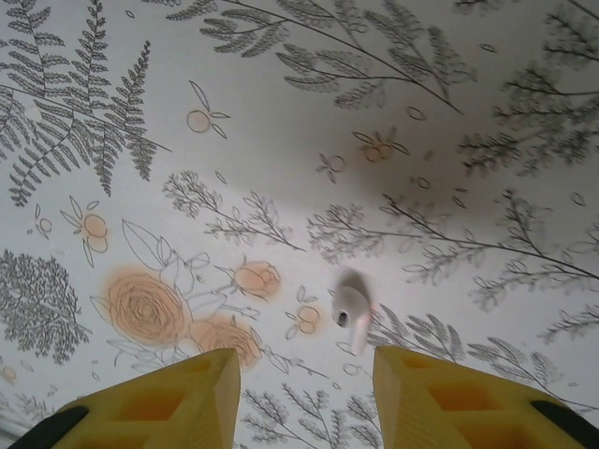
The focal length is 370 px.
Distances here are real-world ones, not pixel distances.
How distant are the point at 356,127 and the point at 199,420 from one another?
9.8 centimetres

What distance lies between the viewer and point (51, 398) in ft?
0.65

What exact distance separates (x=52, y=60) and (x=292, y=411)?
177mm

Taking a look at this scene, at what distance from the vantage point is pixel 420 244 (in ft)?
0.44

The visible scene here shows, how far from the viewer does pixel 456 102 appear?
0.12 metres

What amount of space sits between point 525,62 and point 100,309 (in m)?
0.20

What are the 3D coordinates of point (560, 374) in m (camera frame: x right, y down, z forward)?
(0.103, 0.060, 0.144)

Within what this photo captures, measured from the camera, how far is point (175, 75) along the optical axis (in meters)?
0.13

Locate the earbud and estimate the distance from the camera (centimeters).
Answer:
(351, 312), 14.3 centimeters

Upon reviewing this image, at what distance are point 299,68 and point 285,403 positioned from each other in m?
0.15

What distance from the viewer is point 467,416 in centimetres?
5.9

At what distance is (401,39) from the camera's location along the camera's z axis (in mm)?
113

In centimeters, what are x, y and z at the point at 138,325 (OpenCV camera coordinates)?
(-7.7, 4.8, 17.0)

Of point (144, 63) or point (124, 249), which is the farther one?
point (124, 249)

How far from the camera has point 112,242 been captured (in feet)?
0.51

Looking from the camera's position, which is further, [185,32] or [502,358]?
[502,358]

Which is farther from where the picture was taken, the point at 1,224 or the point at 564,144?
the point at 1,224

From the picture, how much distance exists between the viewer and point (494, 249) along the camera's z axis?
0.13m
